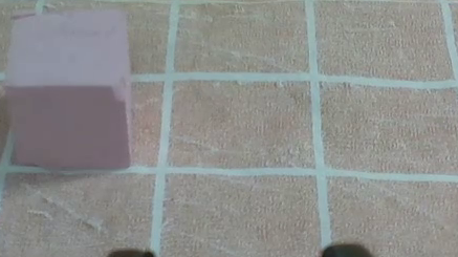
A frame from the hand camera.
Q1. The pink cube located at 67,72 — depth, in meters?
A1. It's 0.269 m away.

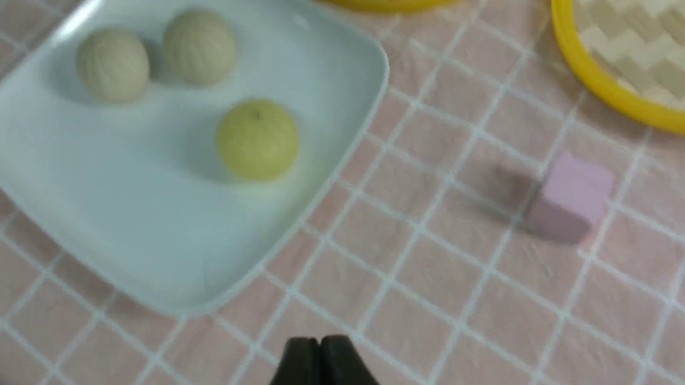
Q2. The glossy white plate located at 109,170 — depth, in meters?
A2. It's 0.410 m away.

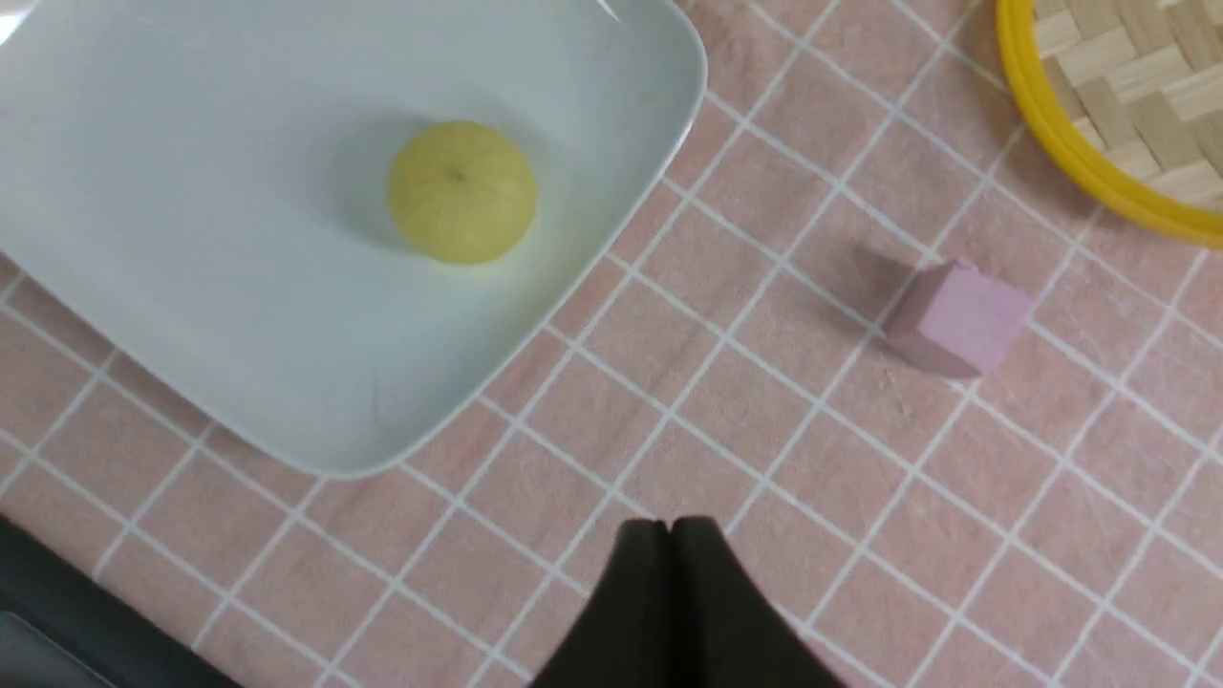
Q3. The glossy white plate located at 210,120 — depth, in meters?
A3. It's 0.354 m away.

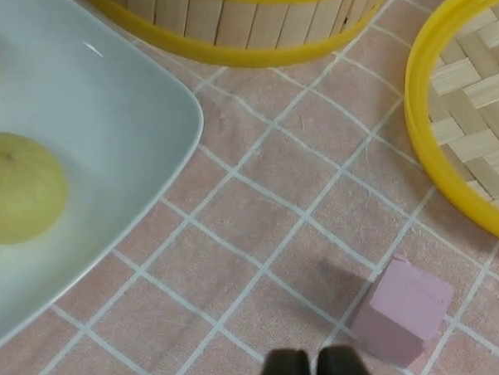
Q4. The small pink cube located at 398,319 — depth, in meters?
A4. It's 0.354 m away.

